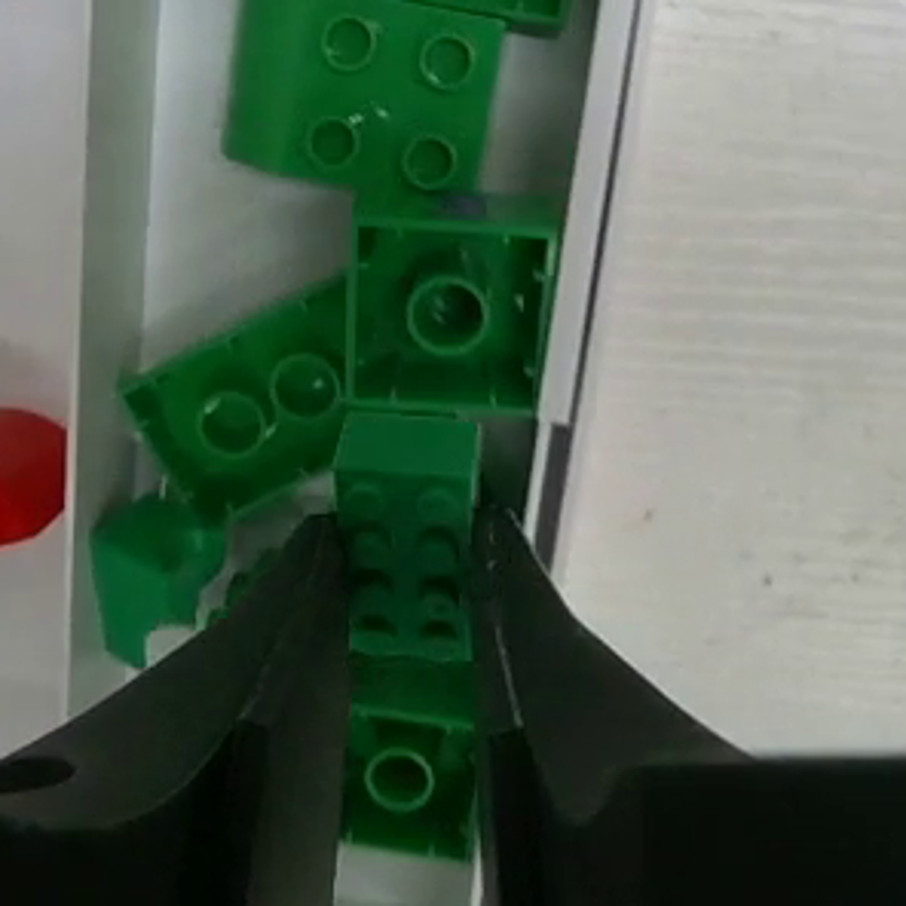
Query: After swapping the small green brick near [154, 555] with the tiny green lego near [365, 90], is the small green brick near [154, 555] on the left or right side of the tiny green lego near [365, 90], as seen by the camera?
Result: right
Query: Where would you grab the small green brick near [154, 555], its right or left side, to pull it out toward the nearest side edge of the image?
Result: left
